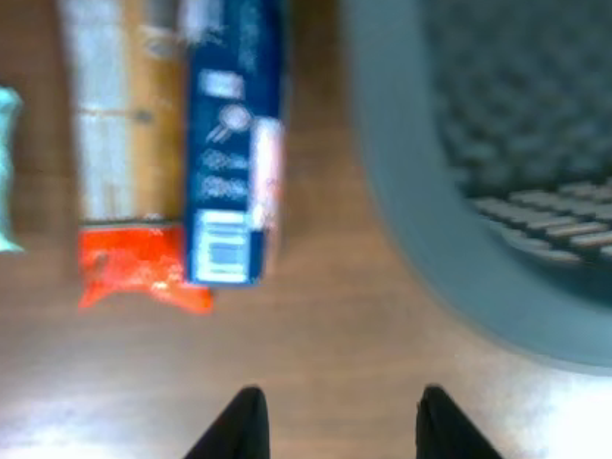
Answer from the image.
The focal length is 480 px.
Quick check: how far is the blue box at column 231, row 127 from point column 573, row 56, in millimeters? Digits only. 260
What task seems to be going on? The gripper may be moving packaged items between the table and the bin, though it isn't holding anything visible.
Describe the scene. A blurry view looks down on a brown wooden surface, with two dark gripper fingertips at the bottom edge. On the left are a dark blue box with a barcode, a wrapper with a shiny orange-red end, and part of a pale teal item. On the right is part of a grey-blue bin with a dark inside and slots.
Can you tell if point column 443, row 331 is closer to the camera than point column 261, row 162? (yes/no) no
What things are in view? Blue box, orange-red-ended wrapper, teal item, grey-blue bin, gripper fingers, wooden surface
Which one's further back, the blue box at column 231, row 127 or point column 318, row 443? point column 318, row 443
